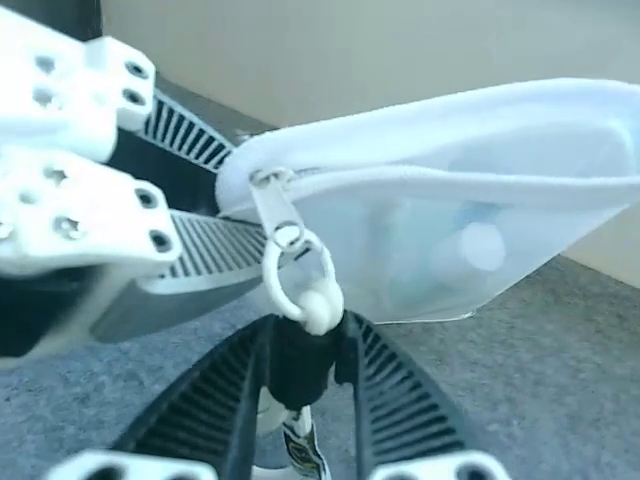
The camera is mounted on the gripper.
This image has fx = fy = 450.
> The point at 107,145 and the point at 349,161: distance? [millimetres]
approx. 76 mm
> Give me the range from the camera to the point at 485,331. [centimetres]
approx. 33.9 cm
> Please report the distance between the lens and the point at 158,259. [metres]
approx. 0.103 m
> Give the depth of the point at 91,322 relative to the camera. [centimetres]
approx. 10.8 cm
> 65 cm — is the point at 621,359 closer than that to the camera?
yes
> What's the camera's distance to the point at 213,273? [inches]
approx. 5.0 in
